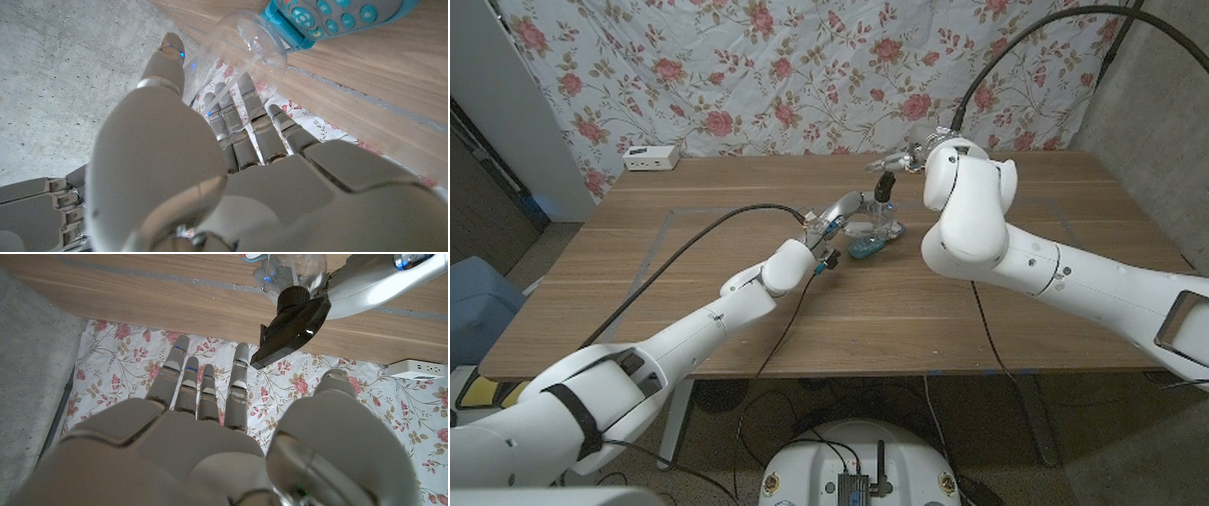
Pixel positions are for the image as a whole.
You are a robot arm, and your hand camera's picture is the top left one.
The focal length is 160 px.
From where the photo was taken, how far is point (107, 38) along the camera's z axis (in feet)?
1.997

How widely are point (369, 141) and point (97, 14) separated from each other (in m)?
0.903

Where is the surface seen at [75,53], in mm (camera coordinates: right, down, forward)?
(-539, -264, 578)

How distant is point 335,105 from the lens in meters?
0.300

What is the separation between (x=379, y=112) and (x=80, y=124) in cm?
99.2

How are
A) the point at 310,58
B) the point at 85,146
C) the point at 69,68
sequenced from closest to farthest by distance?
the point at 310,58 < the point at 69,68 < the point at 85,146

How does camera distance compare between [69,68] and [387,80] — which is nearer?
[387,80]

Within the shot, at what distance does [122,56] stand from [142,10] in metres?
0.190

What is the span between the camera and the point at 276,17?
13.2cm

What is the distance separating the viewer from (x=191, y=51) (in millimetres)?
822

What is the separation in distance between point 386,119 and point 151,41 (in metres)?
0.802

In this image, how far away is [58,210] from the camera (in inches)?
6.81

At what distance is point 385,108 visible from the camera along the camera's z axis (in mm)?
196

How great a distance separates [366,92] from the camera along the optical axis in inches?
7.59

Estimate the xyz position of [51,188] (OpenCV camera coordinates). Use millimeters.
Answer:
(-201, 63, 185)

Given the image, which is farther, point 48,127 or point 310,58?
point 48,127

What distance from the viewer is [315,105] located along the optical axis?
1.257 feet

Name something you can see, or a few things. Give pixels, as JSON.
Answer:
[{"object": "bottle", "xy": [246, 48]}]
